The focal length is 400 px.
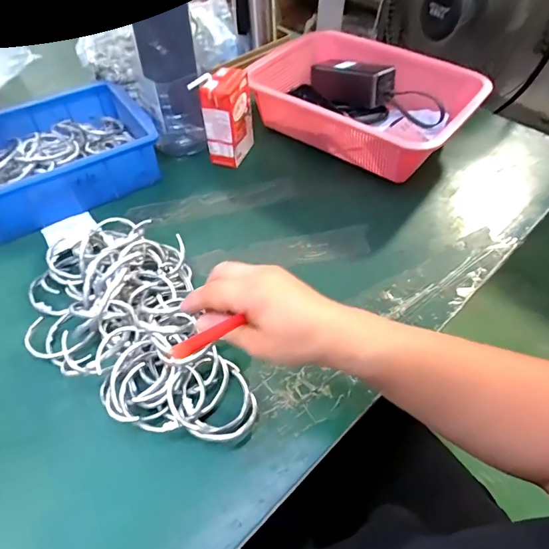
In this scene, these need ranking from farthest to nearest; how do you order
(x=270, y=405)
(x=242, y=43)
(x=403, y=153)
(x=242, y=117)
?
1. (x=242, y=43)
2. (x=242, y=117)
3. (x=403, y=153)
4. (x=270, y=405)

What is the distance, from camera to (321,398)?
352 mm

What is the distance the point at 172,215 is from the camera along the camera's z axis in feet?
1.650

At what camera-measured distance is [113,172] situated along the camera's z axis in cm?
49.0

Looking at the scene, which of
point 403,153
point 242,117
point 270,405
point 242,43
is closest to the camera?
point 270,405

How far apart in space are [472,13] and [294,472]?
0.764 meters

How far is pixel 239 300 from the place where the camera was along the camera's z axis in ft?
0.910

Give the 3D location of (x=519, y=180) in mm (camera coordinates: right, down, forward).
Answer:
(314, -121, 510)

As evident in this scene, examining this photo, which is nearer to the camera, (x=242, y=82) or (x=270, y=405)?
(x=270, y=405)

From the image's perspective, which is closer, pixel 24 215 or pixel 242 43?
pixel 24 215

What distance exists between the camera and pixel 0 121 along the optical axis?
52.9 centimetres

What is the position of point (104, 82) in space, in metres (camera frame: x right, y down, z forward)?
(-0.244, -0.275, 0.569)

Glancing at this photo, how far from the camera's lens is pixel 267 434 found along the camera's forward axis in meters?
0.334

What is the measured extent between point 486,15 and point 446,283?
517 millimetres

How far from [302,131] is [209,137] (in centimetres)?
13.0

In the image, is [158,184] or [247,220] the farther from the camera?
[158,184]

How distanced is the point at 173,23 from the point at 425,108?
1.194ft

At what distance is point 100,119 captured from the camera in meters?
0.582

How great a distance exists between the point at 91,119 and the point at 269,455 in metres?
0.521

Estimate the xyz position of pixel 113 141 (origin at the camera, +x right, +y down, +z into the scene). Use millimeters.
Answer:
(-219, -181, 542)

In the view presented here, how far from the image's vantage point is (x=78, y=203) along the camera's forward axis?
0.492 m

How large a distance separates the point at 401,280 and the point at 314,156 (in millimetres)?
224

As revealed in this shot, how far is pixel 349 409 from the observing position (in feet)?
1.140
